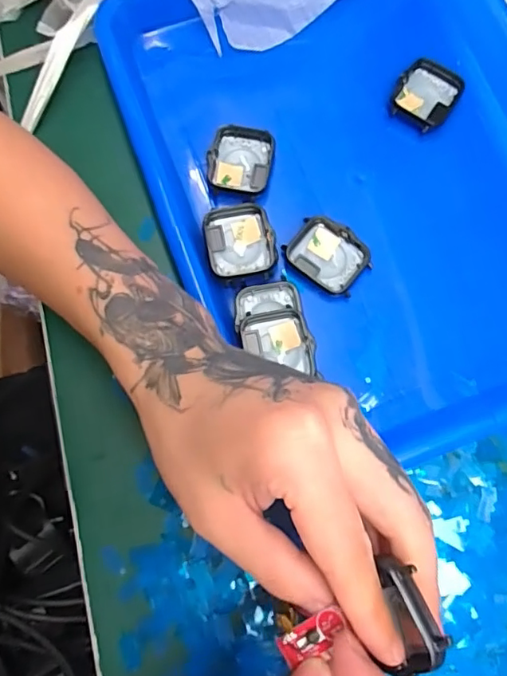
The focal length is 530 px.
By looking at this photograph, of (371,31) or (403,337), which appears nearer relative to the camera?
(403,337)

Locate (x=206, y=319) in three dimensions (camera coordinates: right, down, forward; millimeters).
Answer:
(-21, -9, 241)

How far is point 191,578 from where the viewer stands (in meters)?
0.282

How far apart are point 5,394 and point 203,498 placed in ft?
1.267

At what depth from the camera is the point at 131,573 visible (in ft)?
0.924

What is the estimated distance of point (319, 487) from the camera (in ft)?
0.543

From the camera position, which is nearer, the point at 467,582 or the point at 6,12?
the point at 467,582

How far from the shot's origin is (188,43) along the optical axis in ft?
1.239

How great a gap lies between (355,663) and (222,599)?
0.125 metres

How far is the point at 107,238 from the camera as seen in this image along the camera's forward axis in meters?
0.248

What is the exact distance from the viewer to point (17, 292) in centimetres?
82.5

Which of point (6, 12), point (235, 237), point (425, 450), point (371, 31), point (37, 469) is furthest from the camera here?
point (37, 469)

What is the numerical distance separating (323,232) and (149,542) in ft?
0.664

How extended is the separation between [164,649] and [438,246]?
11.12 inches

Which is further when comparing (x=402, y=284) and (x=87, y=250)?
(x=402, y=284)

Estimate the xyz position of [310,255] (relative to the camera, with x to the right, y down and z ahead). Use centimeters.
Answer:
(3.4, -5.0, 31.7)

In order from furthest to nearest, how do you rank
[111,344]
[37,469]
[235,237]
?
[37,469] → [235,237] → [111,344]

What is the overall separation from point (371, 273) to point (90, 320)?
0.173 m

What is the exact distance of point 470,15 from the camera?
346 millimetres

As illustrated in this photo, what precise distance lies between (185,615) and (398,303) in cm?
21.3

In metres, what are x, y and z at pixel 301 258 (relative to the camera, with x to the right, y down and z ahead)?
(0.029, -0.047, 0.313)

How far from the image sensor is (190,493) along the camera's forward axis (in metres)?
0.191

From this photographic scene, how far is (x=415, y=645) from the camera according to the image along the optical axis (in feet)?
0.602
